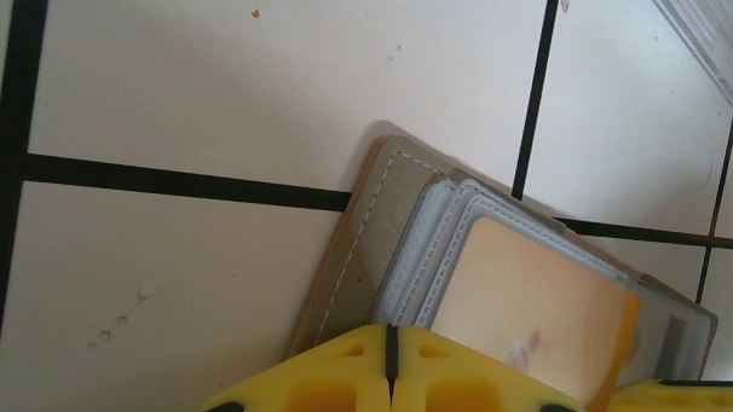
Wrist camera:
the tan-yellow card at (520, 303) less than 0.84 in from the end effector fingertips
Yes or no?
No

